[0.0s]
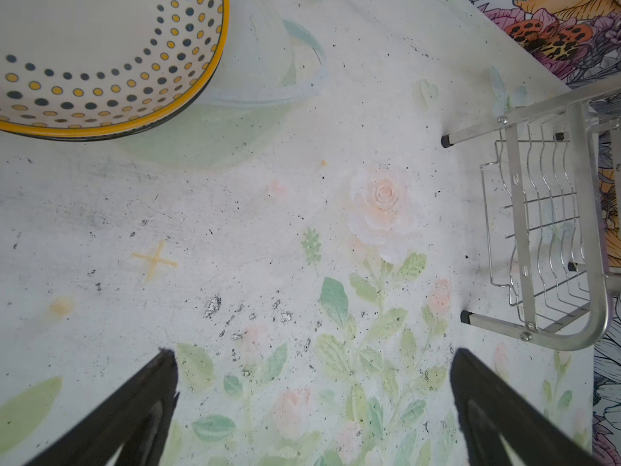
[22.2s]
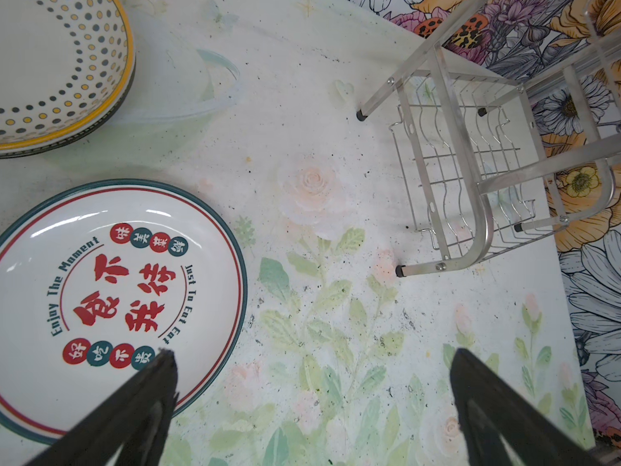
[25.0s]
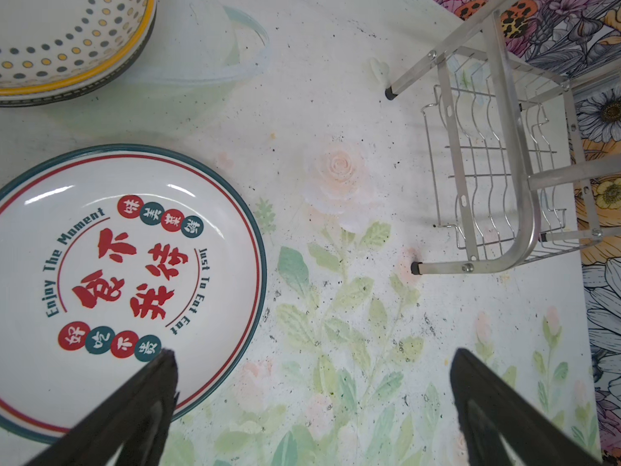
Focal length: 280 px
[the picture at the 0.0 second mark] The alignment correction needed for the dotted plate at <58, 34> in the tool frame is 17.0 centimeters to the left and 10.1 centimeters up.
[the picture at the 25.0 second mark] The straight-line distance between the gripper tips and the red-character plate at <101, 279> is 20.2 centimeters.
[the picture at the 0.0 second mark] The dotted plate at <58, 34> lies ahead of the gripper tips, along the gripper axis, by 15.6 centimeters.
